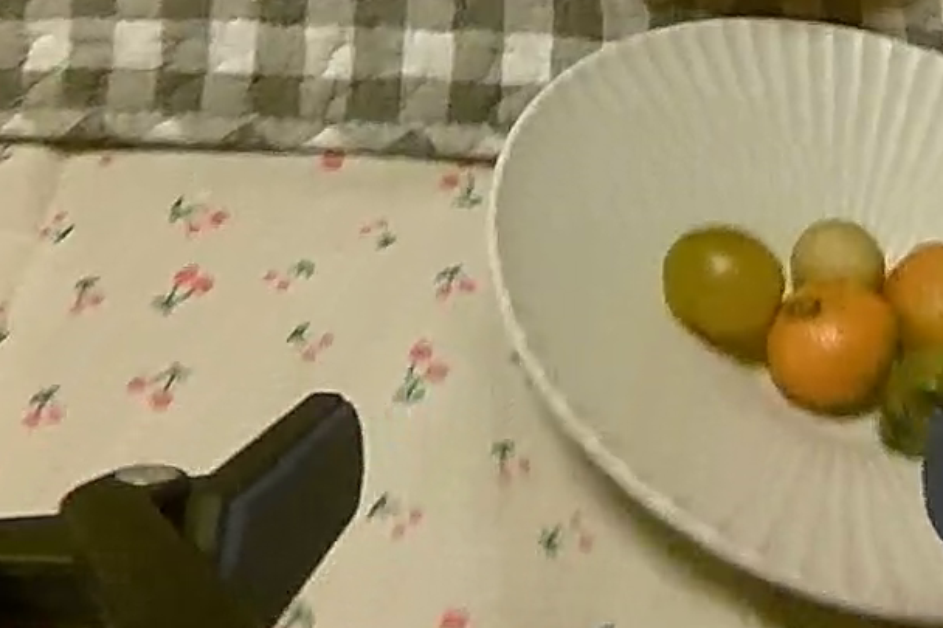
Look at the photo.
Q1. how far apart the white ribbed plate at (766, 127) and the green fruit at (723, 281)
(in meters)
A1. 0.075 meters

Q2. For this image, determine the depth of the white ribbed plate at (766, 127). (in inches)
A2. 13.8 inches

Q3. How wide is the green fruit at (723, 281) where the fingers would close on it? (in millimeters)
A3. 31 millimeters

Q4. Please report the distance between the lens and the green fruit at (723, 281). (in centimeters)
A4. 28.8 centimeters

